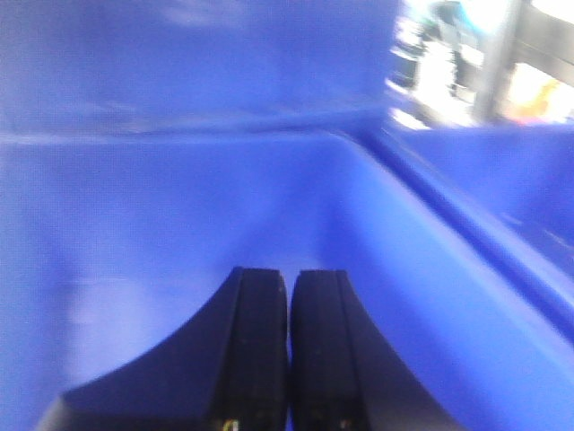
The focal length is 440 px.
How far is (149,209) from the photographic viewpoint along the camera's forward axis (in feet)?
1.541

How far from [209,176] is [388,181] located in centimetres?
18.7

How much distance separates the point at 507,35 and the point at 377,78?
64.6cm

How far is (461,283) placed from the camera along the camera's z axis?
12.32 inches

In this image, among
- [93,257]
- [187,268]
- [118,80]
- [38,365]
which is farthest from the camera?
[187,268]

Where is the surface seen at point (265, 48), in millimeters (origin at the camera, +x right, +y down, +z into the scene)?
(-11, -150, 454)

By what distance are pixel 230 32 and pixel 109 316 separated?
308 mm

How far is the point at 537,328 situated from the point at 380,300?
0.167m

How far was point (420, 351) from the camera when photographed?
1.199ft

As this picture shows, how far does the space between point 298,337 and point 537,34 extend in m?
1.094

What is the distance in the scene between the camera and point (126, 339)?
0.429m

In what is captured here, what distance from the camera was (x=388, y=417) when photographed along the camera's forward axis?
0.065m

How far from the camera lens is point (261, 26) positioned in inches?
17.39

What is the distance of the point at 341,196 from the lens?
0.484 metres

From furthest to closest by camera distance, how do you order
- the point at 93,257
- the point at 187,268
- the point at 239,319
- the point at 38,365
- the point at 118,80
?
1. the point at 187,268
2. the point at 93,257
3. the point at 118,80
4. the point at 38,365
5. the point at 239,319

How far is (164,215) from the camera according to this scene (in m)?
0.478

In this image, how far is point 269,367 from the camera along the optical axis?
0.079m

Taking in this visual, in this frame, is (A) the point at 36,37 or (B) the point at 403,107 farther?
(B) the point at 403,107

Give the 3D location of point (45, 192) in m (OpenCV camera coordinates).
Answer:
(-0.223, -0.002, 0.430)

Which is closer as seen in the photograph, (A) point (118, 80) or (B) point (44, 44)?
(B) point (44, 44)

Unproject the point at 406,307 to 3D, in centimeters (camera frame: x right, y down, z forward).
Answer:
(11.1, 9.6, 38.0)

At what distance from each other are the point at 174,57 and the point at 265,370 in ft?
1.331

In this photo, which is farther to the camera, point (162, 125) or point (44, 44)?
point (162, 125)
